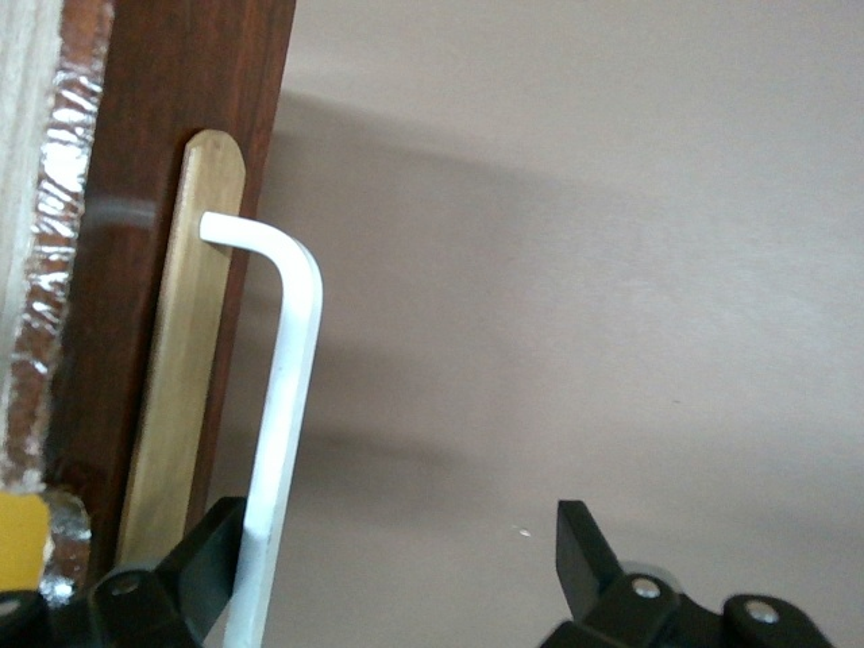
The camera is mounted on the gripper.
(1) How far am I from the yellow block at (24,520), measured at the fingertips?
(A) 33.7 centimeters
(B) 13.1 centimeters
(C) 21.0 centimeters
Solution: B
